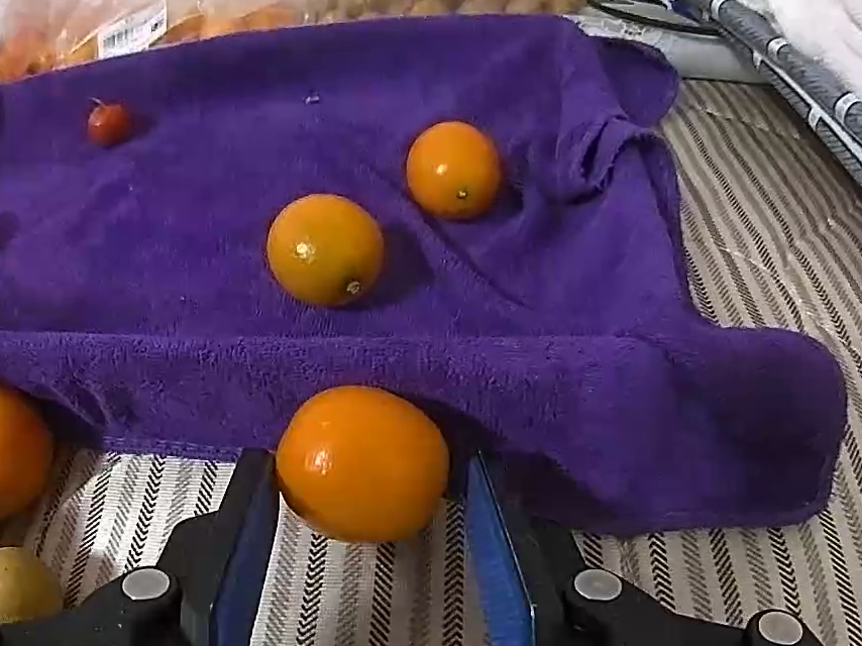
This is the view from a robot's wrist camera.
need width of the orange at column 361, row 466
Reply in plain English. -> Looks like 1.2 inches.
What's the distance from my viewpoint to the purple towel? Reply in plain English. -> Estimated at 8.1 inches.
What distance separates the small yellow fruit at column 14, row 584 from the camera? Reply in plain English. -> Roughly 4.7 inches from the viewpoint.
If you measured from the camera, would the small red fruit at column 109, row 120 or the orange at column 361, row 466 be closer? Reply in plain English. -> It looks like the orange is nearer.
